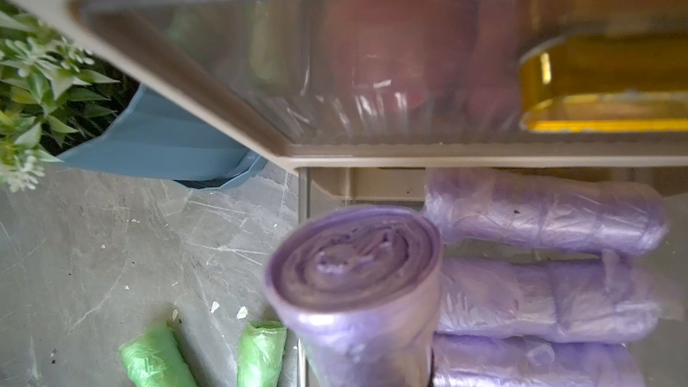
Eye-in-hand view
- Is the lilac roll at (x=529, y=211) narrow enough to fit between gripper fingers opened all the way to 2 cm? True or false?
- false
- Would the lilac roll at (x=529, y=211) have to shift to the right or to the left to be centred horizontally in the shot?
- left
